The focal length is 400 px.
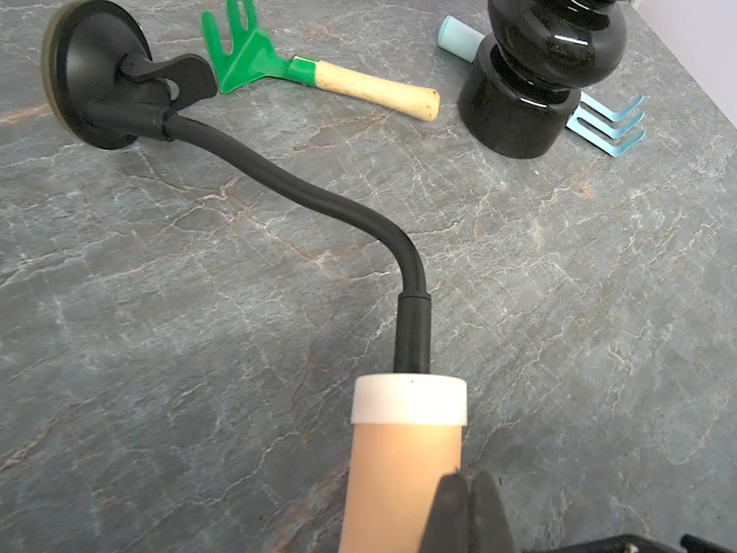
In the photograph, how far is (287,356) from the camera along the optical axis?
0.221 metres

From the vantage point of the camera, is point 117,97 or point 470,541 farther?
point 117,97

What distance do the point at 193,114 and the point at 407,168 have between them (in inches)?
5.41

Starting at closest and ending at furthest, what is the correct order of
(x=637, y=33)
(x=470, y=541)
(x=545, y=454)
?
1. (x=470, y=541)
2. (x=545, y=454)
3. (x=637, y=33)

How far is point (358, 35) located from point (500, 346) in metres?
0.275

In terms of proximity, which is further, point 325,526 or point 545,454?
point 545,454

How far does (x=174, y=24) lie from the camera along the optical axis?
317 millimetres

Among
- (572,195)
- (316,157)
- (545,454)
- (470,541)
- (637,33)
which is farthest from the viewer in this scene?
(637,33)

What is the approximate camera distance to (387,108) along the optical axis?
318 millimetres

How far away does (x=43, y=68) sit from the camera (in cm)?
21.2

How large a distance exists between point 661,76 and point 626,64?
0.056 metres

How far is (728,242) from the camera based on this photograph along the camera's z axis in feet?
1.048

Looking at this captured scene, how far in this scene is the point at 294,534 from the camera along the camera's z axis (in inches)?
7.36

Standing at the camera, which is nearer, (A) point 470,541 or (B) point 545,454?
(A) point 470,541

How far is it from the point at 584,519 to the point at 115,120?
0.300 meters

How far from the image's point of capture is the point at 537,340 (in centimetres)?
24.5

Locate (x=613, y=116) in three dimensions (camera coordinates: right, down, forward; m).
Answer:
(0.251, -0.154, 0.370)

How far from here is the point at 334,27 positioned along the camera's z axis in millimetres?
351

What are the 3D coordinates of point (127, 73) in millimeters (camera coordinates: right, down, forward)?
(-117, -96, 234)

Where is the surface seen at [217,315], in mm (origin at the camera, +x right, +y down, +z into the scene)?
(-72, 18, 226)

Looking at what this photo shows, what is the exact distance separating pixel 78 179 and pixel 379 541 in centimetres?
23.7

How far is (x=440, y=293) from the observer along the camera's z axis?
0.821 ft

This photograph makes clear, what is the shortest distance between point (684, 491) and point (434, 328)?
178 millimetres
